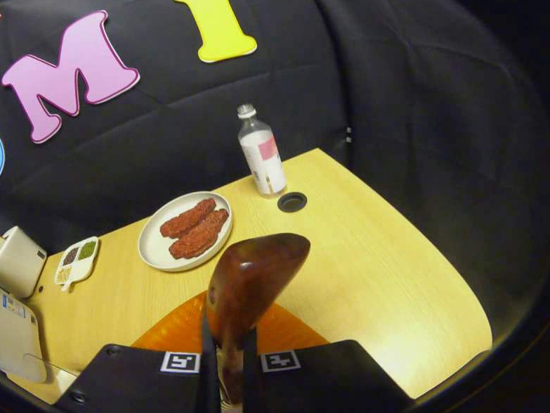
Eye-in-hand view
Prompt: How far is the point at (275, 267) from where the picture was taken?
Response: The depth is 7.6 cm.

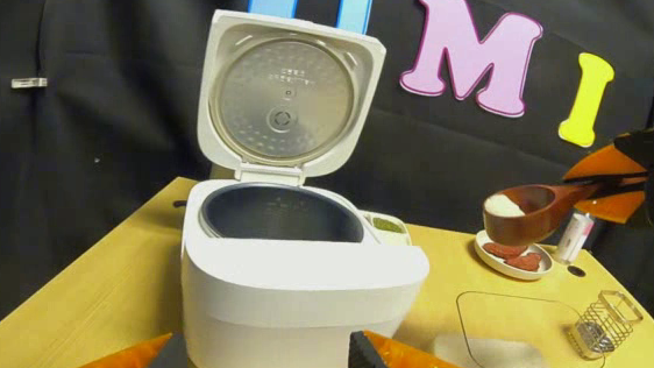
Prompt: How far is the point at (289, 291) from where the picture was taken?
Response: The depth is 27.3 cm.

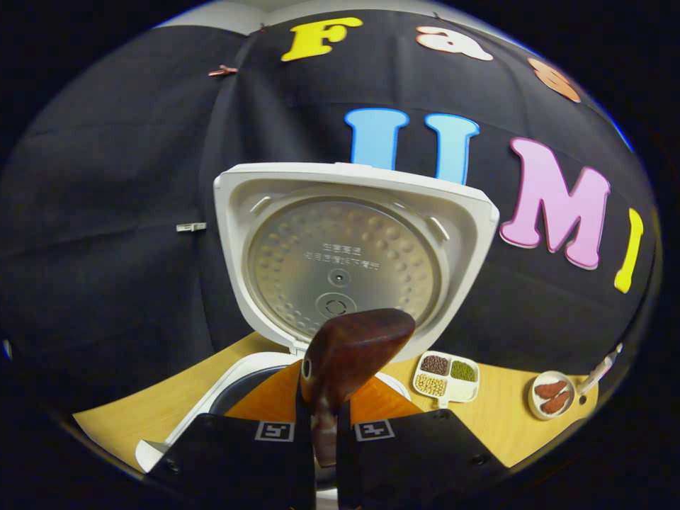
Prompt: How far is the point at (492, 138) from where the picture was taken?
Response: The depth is 39.2 cm.

